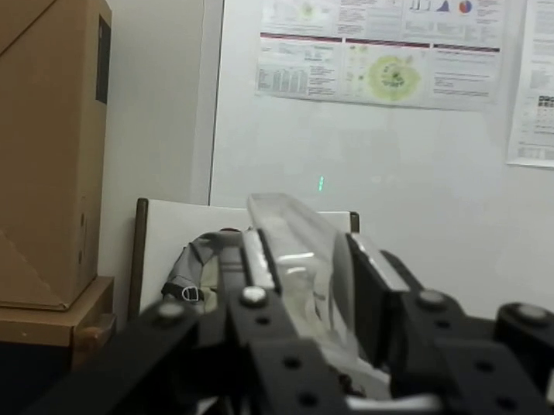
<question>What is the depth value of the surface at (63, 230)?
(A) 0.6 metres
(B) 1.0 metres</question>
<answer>(B)</answer>
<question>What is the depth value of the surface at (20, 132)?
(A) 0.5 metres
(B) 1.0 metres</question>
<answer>(B)</answer>
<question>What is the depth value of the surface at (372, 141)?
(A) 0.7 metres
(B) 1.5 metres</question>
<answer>(B)</answer>
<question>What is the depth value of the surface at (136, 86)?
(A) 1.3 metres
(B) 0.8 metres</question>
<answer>(A)</answer>
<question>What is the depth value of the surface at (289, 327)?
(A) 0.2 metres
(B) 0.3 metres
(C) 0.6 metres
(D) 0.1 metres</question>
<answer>(D)</answer>
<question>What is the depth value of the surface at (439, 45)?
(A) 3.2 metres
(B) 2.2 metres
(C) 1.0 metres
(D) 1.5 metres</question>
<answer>(D)</answer>
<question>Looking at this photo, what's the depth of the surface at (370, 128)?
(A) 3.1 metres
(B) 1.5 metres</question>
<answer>(B)</answer>
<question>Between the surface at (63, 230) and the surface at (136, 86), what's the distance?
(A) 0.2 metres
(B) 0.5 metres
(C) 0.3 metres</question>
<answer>(B)</answer>
